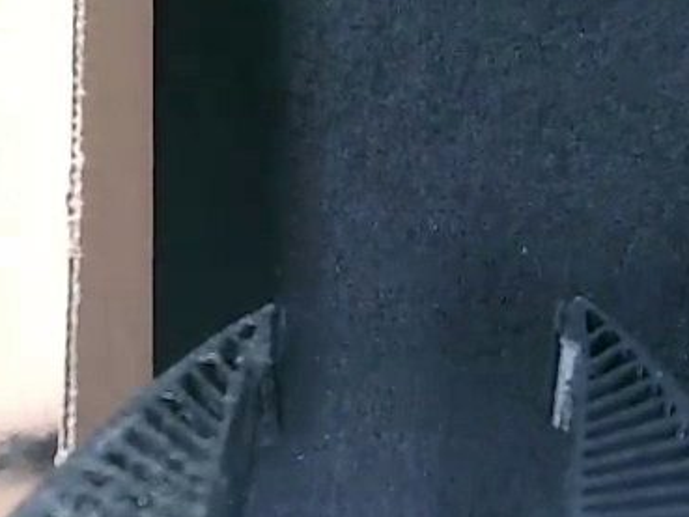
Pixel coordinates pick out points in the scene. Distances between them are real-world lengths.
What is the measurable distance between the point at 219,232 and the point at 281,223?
0.01 m

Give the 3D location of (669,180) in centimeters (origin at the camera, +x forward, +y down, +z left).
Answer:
(17.1, -1.6, -6.6)

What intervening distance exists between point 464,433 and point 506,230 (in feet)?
0.14

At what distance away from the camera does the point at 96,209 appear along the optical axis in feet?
0.46

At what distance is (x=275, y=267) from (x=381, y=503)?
5.1cm

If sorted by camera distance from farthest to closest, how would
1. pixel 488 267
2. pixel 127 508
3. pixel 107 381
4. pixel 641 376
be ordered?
pixel 488 267, pixel 107 381, pixel 641 376, pixel 127 508

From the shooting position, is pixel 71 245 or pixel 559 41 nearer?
pixel 71 245

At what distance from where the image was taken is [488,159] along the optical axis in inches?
6.92

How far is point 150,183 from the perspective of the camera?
17.7cm

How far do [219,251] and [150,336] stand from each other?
0.02 metres

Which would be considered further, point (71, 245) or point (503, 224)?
point (503, 224)

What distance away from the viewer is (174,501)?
0.09 meters

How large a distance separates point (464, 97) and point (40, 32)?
94 millimetres

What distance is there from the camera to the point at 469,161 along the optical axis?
17.6 centimetres

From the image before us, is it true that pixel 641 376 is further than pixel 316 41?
No

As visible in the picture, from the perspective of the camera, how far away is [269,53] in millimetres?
184

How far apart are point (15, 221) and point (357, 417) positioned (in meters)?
0.08

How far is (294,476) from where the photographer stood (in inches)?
6.63

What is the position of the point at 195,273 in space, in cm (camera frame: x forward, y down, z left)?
(17.7, 0.3, 3.1)

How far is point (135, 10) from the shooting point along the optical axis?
0.17m

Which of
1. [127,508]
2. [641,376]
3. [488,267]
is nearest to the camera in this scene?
[127,508]

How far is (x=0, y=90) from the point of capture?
0.19 m

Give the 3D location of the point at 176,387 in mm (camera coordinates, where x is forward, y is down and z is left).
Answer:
(109, 16, 21)
